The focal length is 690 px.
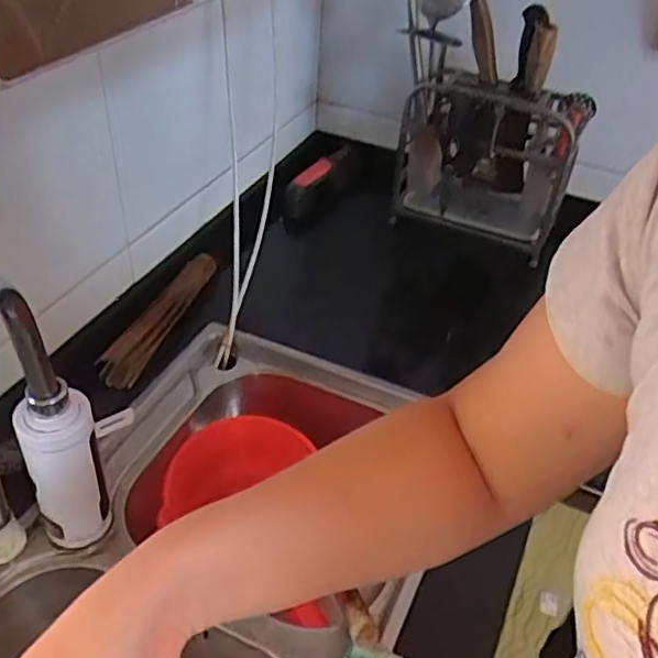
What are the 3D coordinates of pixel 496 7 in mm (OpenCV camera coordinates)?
(232, -444, 958)

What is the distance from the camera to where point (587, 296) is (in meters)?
0.310

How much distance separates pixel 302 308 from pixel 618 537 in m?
1.098

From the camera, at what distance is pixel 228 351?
93.0 centimetres

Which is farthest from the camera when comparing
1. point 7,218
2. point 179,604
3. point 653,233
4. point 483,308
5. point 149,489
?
point 483,308

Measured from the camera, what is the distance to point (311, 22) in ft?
3.652

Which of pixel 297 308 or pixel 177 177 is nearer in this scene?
pixel 177 177

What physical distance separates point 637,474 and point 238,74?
798mm

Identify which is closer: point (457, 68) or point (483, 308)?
point (457, 68)

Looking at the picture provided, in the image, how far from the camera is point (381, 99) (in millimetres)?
1203

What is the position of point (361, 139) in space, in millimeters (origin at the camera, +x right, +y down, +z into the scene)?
(57, -336, 1225)

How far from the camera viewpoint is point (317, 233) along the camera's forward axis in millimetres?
1282

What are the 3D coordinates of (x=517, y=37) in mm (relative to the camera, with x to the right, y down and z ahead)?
(267, -412, 981)

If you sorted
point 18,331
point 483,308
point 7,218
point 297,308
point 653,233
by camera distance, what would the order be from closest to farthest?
point 653,233 < point 18,331 < point 7,218 < point 483,308 < point 297,308

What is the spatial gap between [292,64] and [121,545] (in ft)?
2.482

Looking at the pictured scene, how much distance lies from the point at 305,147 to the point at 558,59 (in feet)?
1.526

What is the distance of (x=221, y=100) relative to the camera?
0.924 meters

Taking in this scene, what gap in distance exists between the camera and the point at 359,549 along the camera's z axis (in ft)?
1.264

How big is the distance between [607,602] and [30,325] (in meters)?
0.432

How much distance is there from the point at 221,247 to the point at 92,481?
50.0 cm

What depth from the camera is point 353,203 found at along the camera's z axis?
1.300 meters

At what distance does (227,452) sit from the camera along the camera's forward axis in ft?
3.124

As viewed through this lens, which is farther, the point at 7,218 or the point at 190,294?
the point at 190,294
